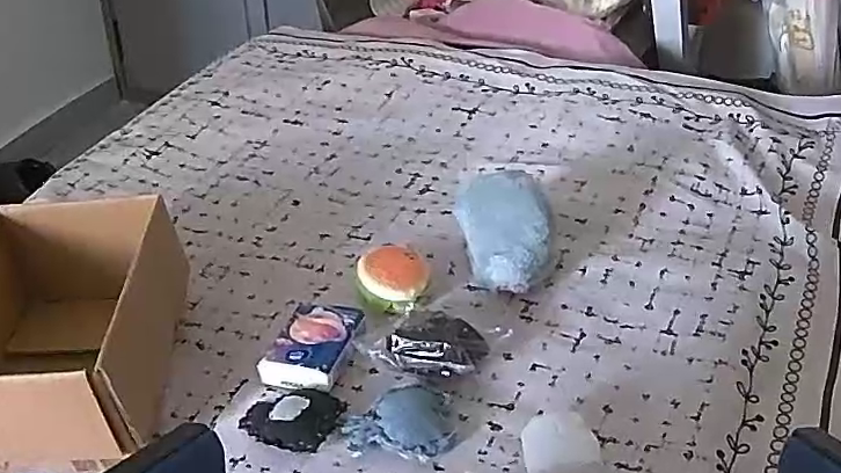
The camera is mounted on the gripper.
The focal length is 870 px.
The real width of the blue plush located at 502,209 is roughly 6.5 centimetres.
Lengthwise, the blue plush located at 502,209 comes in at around 9.2 centimetres.
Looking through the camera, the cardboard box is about 64.6 centimetres away.
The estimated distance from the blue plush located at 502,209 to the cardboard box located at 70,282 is 35.9 centimetres.
